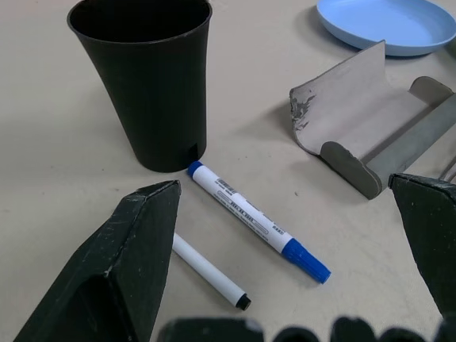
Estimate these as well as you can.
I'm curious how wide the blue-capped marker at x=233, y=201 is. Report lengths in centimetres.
1.2 centimetres
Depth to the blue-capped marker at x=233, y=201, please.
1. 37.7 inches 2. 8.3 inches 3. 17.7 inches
2
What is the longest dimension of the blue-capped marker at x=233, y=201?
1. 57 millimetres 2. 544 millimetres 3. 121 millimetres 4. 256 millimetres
3
